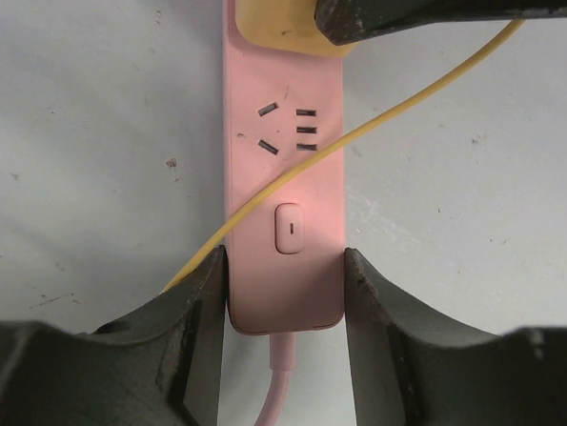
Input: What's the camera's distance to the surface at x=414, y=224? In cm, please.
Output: 17.7 centimetres.
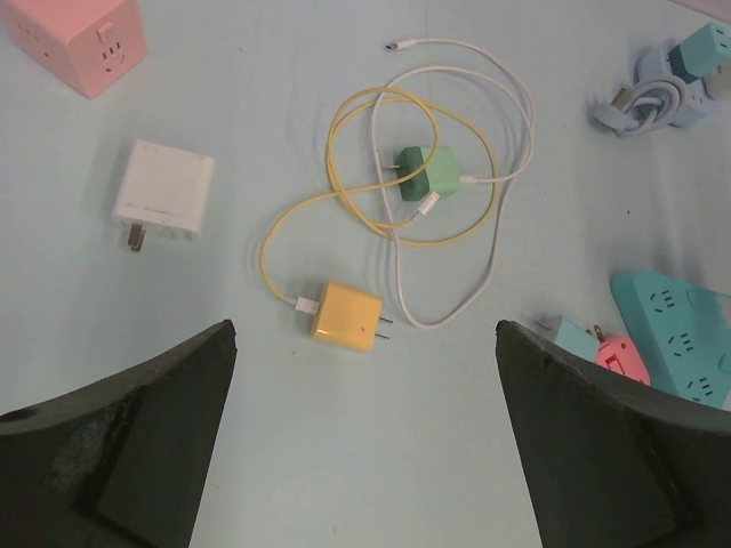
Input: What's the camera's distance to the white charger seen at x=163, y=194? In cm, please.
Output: 28.9 centimetres.
